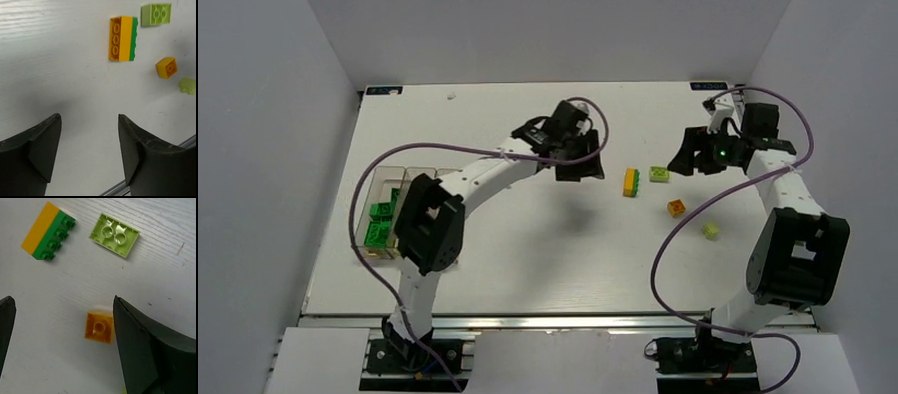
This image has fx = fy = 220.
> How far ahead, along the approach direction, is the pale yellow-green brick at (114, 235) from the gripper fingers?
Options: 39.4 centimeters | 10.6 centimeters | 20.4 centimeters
10.6 centimeters
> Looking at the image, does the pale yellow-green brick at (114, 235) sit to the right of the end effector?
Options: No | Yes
Yes
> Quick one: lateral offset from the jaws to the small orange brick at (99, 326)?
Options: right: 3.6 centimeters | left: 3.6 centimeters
right: 3.6 centimeters
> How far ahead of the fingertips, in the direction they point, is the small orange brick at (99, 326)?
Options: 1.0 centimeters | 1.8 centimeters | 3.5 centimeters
3.5 centimeters
